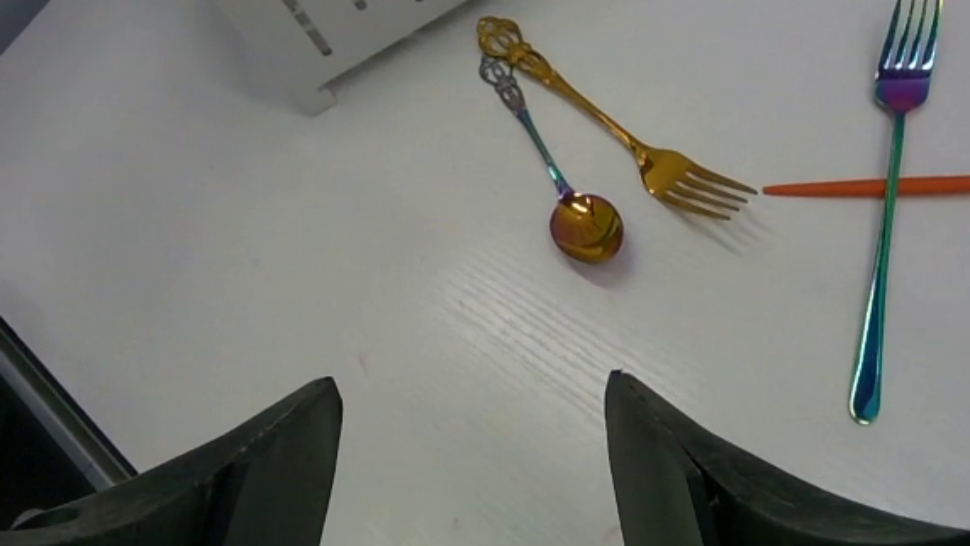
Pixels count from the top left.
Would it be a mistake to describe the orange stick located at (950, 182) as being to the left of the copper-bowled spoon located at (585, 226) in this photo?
yes

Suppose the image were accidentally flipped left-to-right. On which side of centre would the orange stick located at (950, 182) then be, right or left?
left

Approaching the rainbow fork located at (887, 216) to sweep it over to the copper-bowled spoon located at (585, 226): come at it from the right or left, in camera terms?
right

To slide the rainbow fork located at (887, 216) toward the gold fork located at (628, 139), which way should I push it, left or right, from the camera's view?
left

